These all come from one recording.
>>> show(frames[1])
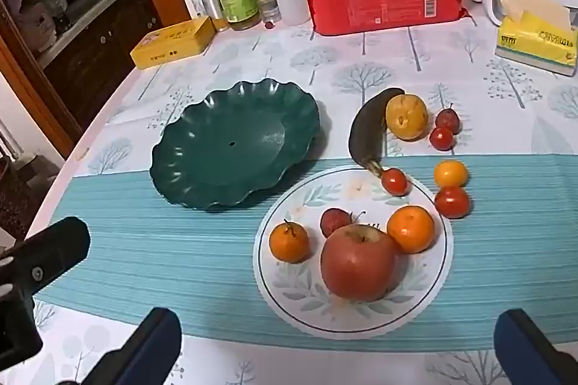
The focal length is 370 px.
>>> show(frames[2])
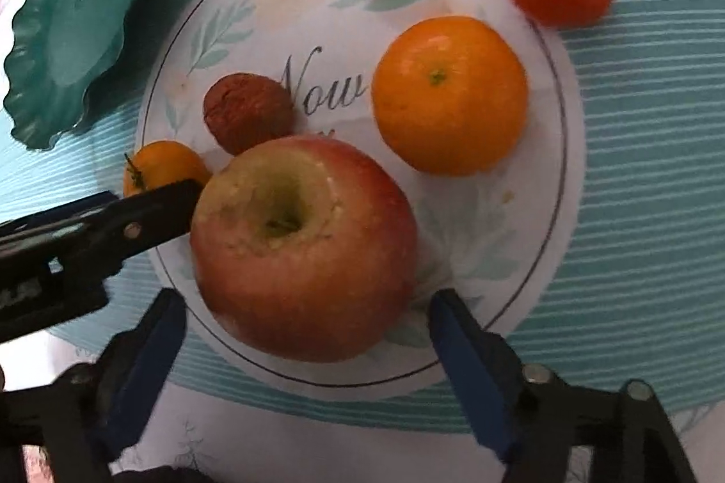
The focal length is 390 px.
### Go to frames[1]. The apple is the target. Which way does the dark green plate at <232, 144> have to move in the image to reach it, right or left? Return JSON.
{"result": "right"}

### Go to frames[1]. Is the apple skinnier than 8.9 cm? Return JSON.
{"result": true}

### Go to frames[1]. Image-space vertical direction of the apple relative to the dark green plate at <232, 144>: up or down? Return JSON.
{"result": "down"}

